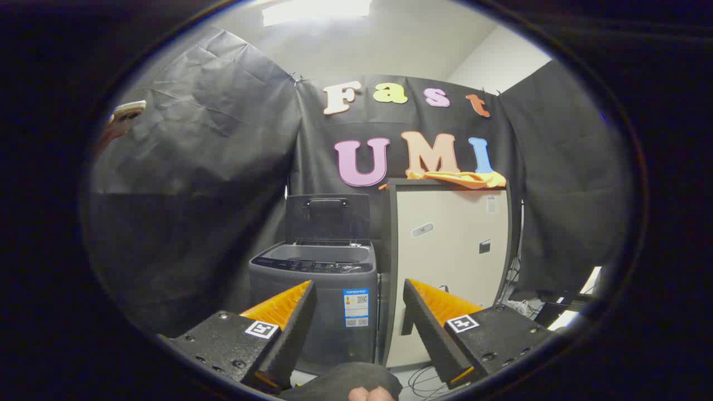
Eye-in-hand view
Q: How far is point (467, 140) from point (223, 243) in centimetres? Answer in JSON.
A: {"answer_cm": 133.5}
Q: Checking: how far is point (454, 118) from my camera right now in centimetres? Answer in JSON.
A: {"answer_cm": 90.7}
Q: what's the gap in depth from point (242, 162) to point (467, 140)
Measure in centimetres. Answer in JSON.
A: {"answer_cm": 31.7}
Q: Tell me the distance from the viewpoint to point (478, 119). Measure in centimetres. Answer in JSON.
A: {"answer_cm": 89.7}
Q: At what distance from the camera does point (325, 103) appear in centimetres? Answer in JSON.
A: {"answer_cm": 96.2}
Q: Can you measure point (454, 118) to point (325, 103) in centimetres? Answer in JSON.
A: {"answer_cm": 82.2}
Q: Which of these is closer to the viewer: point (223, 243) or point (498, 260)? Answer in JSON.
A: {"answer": "point (498, 260)"}
